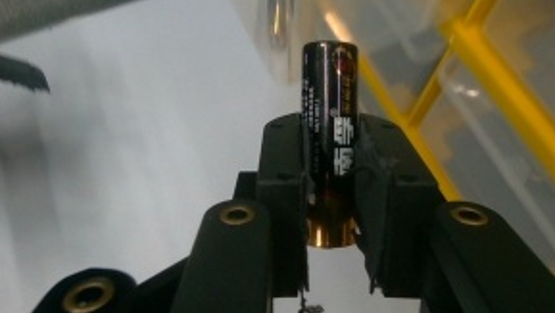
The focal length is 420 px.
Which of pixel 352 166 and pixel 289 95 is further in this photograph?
pixel 289 95

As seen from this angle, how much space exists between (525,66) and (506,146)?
0.036 meters

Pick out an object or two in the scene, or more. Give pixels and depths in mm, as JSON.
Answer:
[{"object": "battery", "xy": [333, 137], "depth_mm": 88}]

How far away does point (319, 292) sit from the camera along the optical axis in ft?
1.122

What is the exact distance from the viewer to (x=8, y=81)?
12.23 inches

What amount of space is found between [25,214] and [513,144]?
14.93 inches

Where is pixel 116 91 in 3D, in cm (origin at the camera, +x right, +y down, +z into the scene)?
(-16.1, -6.6, 41.7)

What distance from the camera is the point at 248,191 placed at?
83mm

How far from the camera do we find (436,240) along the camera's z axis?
6.7cm

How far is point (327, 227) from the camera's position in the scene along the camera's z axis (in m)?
0.091

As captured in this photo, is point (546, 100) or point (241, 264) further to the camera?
point (546, 100)

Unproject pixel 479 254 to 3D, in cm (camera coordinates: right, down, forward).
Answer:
(2.9, 1.4, 6.0)

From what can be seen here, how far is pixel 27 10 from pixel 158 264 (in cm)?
127.2

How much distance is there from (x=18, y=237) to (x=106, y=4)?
111.9 centimetres

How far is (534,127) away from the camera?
15.7 centimetres

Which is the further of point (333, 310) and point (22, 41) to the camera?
point (22, 41)

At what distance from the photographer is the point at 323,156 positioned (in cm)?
8.9

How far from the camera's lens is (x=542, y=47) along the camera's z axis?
14.7 cm
